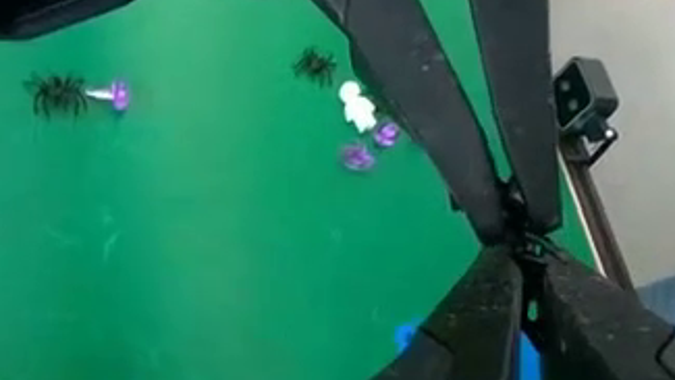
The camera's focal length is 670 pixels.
The range from the camera to pixel (x=273, y=270) is 38.8cm.
From where the picture was taken, pixel (x=428, y=243) is about 42.2cm away.
Straight-line distance, pixel (x=428, y=243) to pixel (x=327, y=339): 9.1cm.
